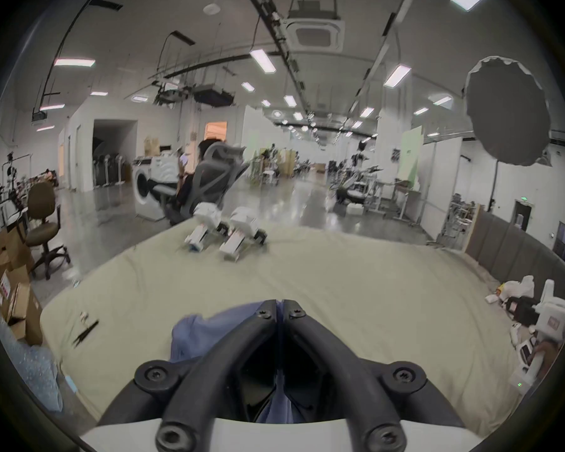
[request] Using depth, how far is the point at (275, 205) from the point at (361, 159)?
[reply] 220 centimetres
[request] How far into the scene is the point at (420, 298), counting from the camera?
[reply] 52 centimetres
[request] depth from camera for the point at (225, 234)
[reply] 83 centimetres
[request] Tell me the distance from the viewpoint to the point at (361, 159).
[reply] 355 centimetres
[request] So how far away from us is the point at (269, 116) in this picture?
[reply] 661 centimetres
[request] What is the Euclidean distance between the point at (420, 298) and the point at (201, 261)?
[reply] 87 centimetres
